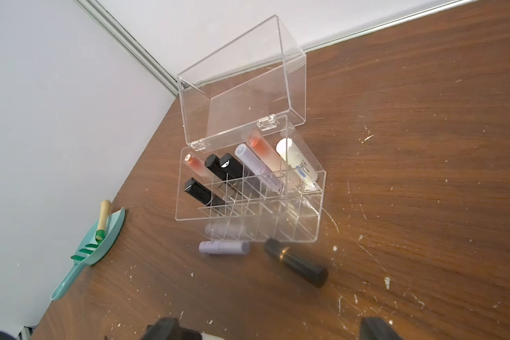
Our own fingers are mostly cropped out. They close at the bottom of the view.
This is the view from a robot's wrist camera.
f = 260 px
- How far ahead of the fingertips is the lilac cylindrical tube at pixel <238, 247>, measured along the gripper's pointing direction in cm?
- 20.7 cm.
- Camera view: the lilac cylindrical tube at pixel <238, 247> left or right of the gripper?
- Left!
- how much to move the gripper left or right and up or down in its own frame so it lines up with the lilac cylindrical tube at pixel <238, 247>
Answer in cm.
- 2.5 cm to the left, 13.8 cm down.
